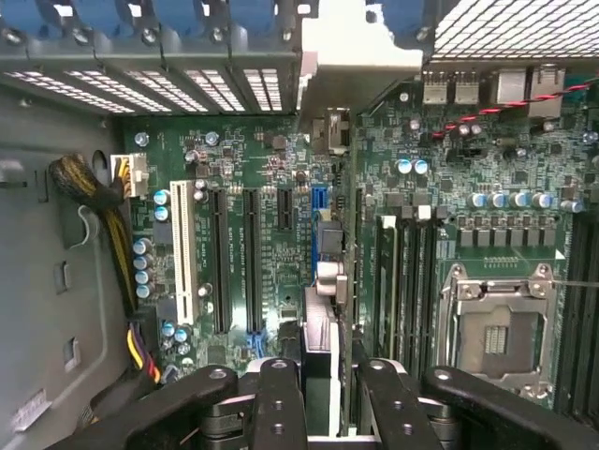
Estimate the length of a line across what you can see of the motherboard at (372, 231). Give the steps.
Physical span ~ 27.4 cm
Opposite edges: (131, 213), (570, 247)
Span in the image = sqrt((570 - 131)**2 + (247 - 213)**2) = 440 px
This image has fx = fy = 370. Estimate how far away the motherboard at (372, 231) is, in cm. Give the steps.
Depth = focal length * physical span / span in the image = 370 * 27.4 / 440 = 23.0 cm
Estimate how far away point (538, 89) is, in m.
0.190
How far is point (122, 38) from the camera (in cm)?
10.7
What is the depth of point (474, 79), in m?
0.200
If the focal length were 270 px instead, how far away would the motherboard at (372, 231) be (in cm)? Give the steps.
Depth = focal length * physical span / span in the image = 270 * 27.4 / 440 = 16.8 cm
